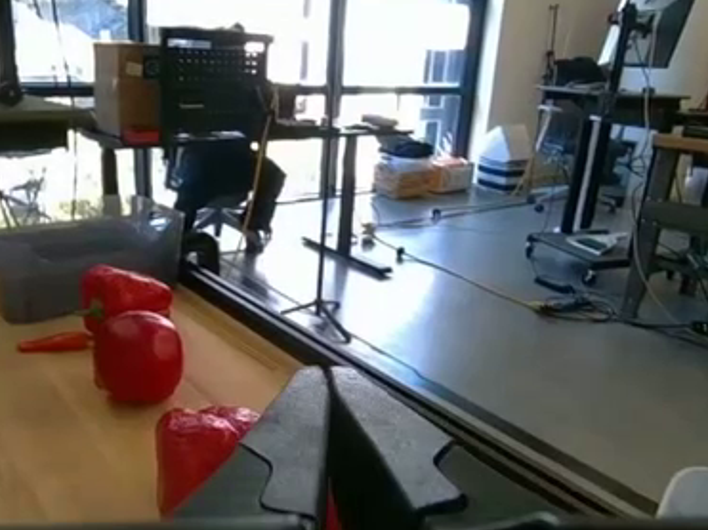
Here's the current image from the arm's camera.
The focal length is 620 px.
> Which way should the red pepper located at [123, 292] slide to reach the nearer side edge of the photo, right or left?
Left.
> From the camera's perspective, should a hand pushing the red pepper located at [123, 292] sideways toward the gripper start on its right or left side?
Left.
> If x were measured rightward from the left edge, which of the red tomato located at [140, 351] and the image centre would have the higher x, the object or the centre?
The centre.
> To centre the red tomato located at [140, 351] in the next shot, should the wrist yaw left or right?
Left.
